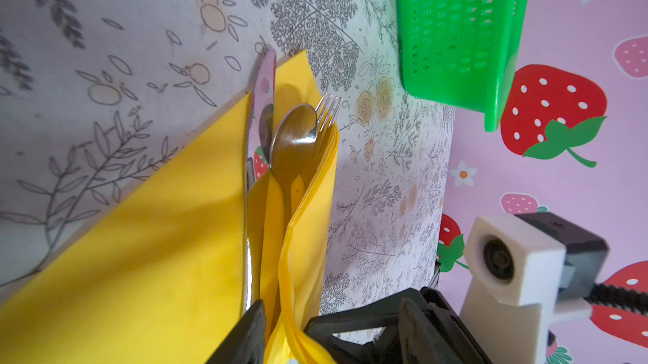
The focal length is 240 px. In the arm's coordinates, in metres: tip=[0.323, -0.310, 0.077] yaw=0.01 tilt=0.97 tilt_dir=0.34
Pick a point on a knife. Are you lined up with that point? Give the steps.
Knife: pixel (259, 126)
Going straight down, the gripper lands at: (235, 259)
Gap right in the picture ≈ 0.018 m
Gap up in the picture ≈ 0.066 m
Picture right, in the arm's axes = (cos(yaw), sin(yaw)) = (cos(0.01), sin(0.01)) = (1.000, 0.010)
Picture up, in the arm's axes = (-sin(yaw), cos(yaw)) = (-0.010, 1.000)
Move = gap right × picture right + gap up × picture up = 0.018 × (1.000, 0.010) + 0.066 × (-0.010, 1.000) = (0.017, 0.066) m
New position = tip + move = (0.323, -0.310) + (0.017, 0.066) = (0.340, -0.244) m
Distance to move = √(0.017² + 0.066²) = 0.068 m
Lined up (within 0.02 m)? 0.068 ≥ 0.02, so no
